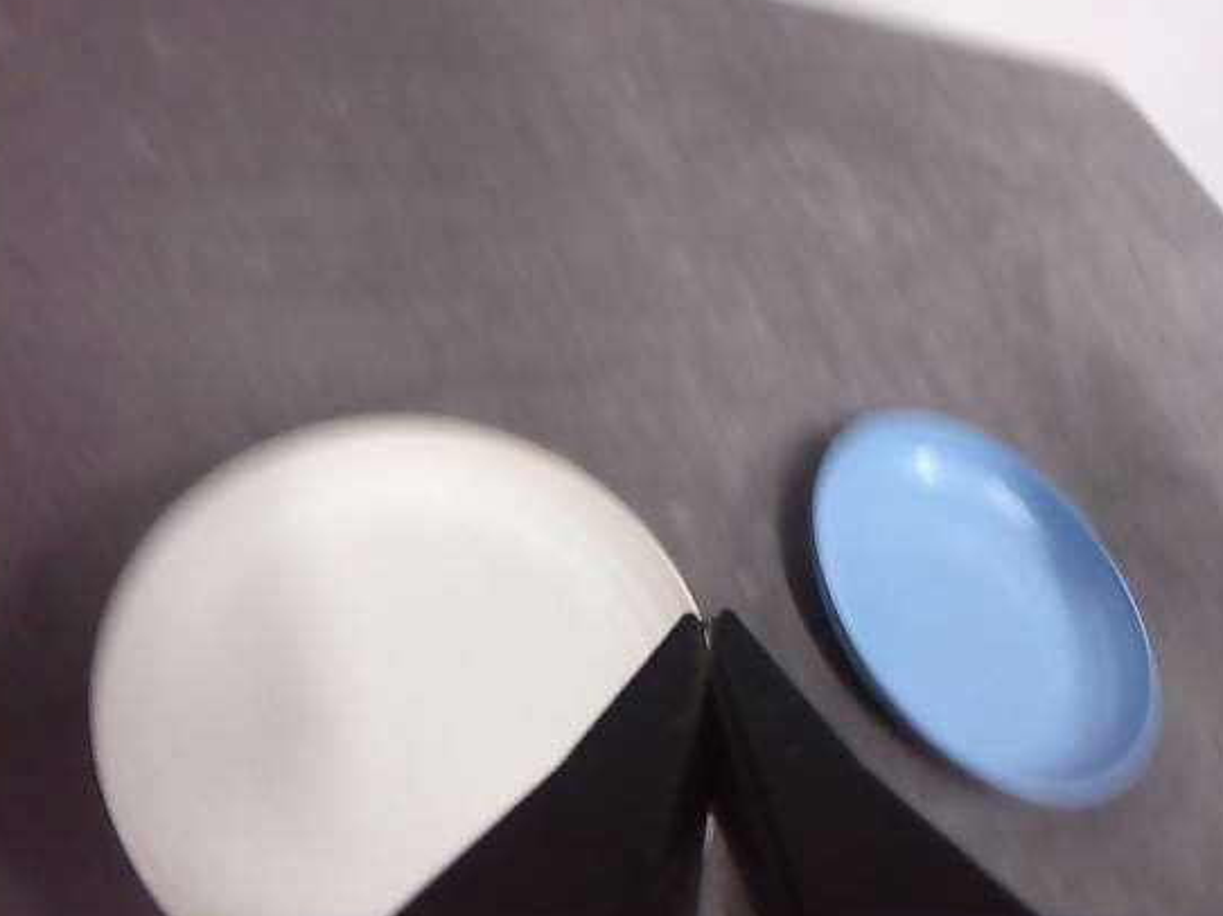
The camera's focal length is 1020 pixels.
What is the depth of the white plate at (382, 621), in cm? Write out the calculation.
True size: about 19.2 cm
Opposite edges: (128, 851), (558, 458)
Size in the image = sqrt((558 - 128)^2 + (851 - 458)^2) = 583 px
Distance = focal length * true size / size in the image = 1020 * 19.2 / 583 = 33.6 cm
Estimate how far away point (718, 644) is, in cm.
11.2
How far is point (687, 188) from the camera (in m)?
0.606
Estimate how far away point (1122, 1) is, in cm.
98.9
